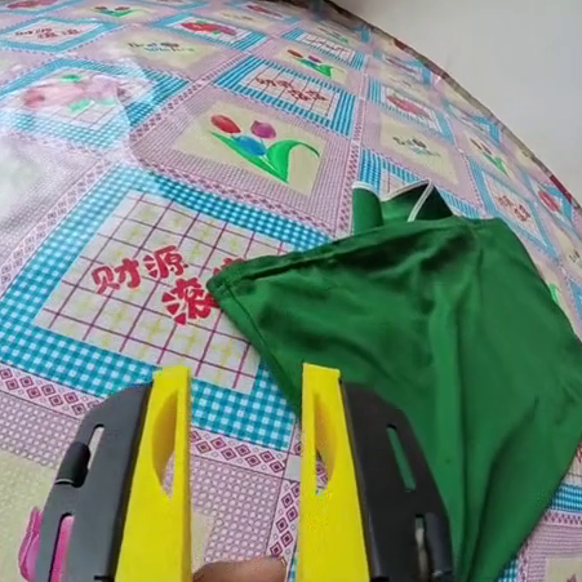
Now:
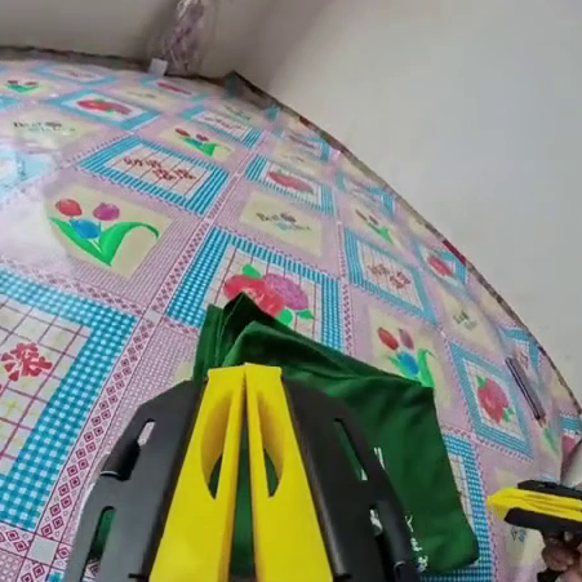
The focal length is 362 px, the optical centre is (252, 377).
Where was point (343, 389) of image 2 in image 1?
[502, 315]
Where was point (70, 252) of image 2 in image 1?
[244, 167]
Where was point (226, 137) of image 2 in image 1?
[335, 59]
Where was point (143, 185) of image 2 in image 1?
[285, 104]
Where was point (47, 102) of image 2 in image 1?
[150, 25]
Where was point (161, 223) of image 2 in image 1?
[317, 143]
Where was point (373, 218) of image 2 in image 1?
[486, 148]
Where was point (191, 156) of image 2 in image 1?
[314, 78]
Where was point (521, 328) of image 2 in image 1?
out of view
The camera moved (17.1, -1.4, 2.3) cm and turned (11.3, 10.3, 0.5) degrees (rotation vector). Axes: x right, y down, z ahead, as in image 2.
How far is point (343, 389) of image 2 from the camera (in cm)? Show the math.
Match in image 1: (502, 315)
Lens distortion: too large to triangulate
Estimated depth ≈ 53.9 cm
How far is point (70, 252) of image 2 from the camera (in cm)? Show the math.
Match in image 1: (244, 167)
Lens distortion: too large to triangulate
Estimated depth ≈ 47.7 cm
